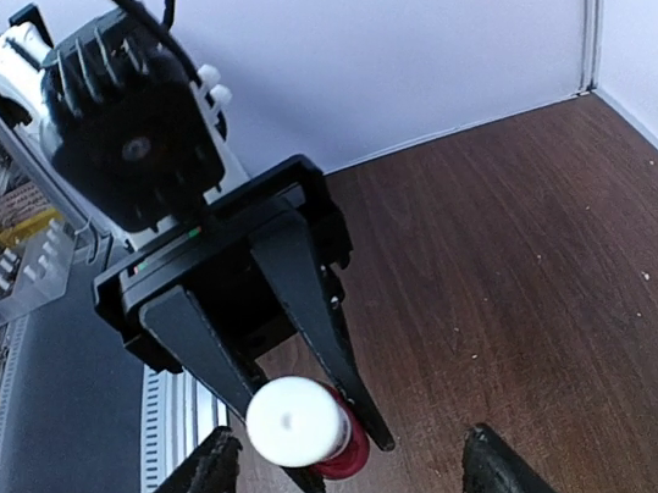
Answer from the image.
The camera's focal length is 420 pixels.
nearer the camera, the point at column 565, row 194 or the point at column 305, row 198: The point at column 305, row 198.
depth at the point at column 593, row 14: 53.8 cm.
closer one (the point at column 31, row 204, the point at column 503, row 348): The point at column 503, row 348.
depth of the point at column 465, row 322: 44.2 cm.
